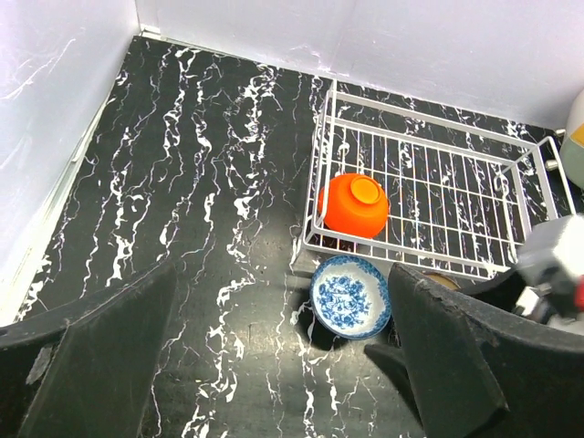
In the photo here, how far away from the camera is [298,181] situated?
62.5cm

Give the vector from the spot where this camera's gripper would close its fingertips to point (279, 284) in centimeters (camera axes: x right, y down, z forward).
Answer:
(-0.7, 7.4, 38.4)

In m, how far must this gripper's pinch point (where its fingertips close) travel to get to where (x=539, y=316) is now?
0.176

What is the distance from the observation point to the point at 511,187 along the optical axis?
2.399 ft

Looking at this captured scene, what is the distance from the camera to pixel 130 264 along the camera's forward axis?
499mm

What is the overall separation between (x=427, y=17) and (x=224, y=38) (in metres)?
0.392

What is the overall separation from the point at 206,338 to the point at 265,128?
0.384m

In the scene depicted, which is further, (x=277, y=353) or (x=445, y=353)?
(x=277, y=353)

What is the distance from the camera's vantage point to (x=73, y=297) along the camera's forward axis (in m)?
0.464

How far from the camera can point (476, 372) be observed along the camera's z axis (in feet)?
0.272

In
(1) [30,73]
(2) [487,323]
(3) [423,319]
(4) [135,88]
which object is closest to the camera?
(2) [487,323]

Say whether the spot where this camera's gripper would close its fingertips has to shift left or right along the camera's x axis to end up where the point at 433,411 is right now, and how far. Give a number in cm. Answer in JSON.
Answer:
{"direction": "right", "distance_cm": 4.7}

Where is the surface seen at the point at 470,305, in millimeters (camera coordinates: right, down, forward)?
(51, 23, 98)

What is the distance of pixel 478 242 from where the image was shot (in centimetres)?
64.8

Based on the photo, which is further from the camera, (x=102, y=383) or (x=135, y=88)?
(x=135, y=88)

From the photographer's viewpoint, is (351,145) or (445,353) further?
(351,145)

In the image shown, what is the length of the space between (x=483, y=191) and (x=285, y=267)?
447mm

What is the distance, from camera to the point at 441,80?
76.5cm

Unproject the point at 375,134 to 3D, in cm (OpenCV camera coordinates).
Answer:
(16.6, -16.0, 65.7)

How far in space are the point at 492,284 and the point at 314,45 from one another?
2.023 feet

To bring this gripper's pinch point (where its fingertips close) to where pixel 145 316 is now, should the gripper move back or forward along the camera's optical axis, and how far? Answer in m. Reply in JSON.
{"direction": "back", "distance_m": 0.033}

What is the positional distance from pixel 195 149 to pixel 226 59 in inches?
9.34

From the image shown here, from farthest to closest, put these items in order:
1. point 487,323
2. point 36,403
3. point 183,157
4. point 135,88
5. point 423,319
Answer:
point 135,88, point 183,157, point 423,319, point 487,323, point 36,403

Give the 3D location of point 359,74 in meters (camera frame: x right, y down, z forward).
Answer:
(0.161, -0.318, 0.769)

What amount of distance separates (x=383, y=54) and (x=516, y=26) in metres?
0.239

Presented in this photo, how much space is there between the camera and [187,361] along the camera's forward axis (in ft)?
1.505

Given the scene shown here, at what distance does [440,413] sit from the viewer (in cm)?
10.2
